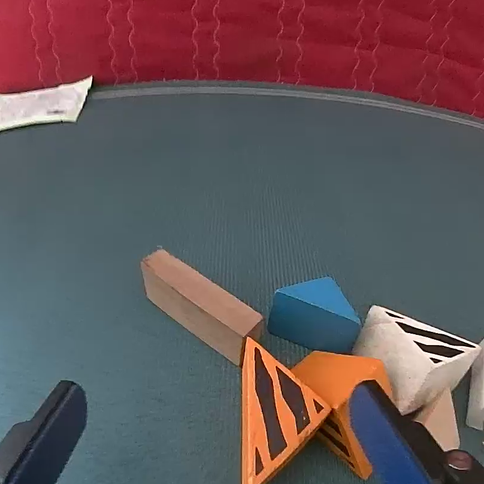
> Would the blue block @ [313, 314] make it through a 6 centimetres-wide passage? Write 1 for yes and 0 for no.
1
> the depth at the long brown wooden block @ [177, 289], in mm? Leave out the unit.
158
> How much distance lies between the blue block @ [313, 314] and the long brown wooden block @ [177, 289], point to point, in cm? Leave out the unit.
6.0
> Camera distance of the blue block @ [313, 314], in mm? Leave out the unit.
155
